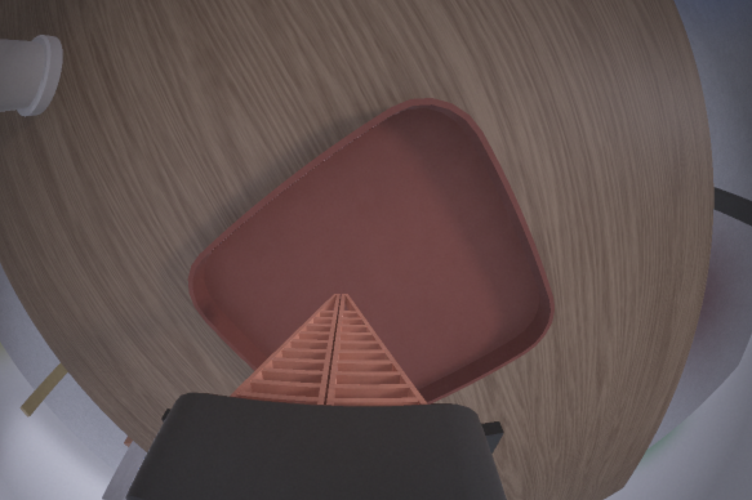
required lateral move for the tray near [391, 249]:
Right.
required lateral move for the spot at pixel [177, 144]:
Left.
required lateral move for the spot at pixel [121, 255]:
Left.
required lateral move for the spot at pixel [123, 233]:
Left.
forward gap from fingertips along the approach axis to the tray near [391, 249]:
5.7cm.
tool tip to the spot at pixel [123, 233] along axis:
6.3cm.
